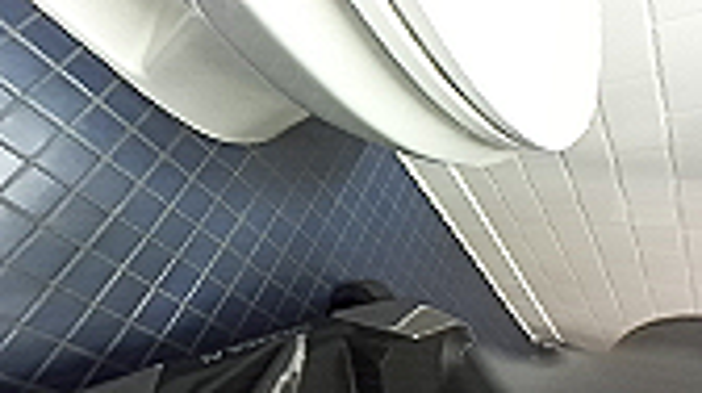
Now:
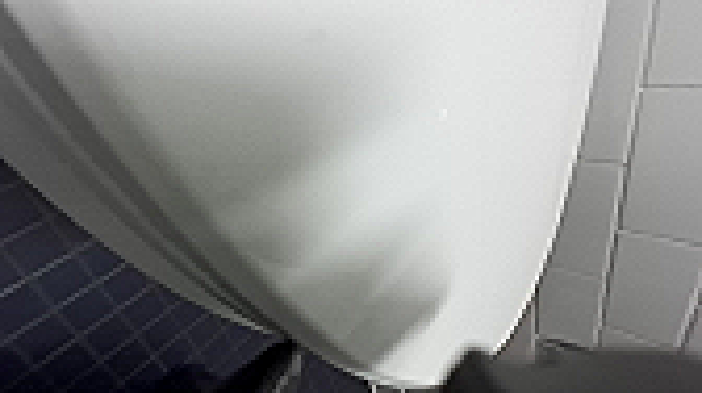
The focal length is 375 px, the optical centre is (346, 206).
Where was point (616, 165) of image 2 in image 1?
out of view
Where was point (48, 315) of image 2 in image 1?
[245, 267]
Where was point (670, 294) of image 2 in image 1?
out of view
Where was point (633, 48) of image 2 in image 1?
out of view
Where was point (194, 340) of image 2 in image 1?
[338, 262]
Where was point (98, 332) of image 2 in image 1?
[278, 271]
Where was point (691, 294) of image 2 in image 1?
out of view
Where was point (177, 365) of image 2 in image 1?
[335, 283]
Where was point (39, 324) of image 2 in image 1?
[243, 273]
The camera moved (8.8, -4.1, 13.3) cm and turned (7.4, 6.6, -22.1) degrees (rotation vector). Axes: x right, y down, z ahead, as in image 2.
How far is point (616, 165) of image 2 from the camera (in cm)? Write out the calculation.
Same point in image 1: out of view, so can't triangulate
Depth ≈ 39.1 cm
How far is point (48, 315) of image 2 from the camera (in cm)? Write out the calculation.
Same point in image 1: (245, 267)
Lens distortion: small
Without the rotation = (245, 267) rotated by (-7.4, -6.6, 22.1) degrees = (169, 266)
Parallax in x = 169 − 48 = 121 px
Pixels from centre = 169 − 346 = -177 px
Depth = (focal length × move right − pixels from centre × move ahead) ÷ parallax = (375 × 8.8 − (-177) × 13.3) ÷ 121 = (3300 − (-2354.1)) ÷ 121 = 5654.1 ÷ 121 = 46.7 cm
